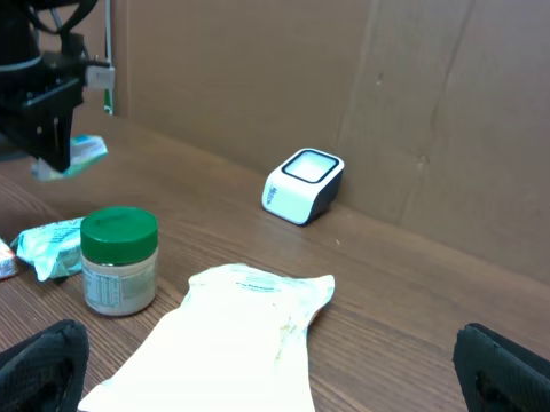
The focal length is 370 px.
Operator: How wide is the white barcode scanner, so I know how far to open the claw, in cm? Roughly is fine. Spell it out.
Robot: eleven centimetres
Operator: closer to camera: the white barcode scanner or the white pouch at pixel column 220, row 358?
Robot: the white pouch
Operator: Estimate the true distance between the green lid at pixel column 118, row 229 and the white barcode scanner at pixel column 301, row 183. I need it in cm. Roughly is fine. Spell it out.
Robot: thirty centimetres
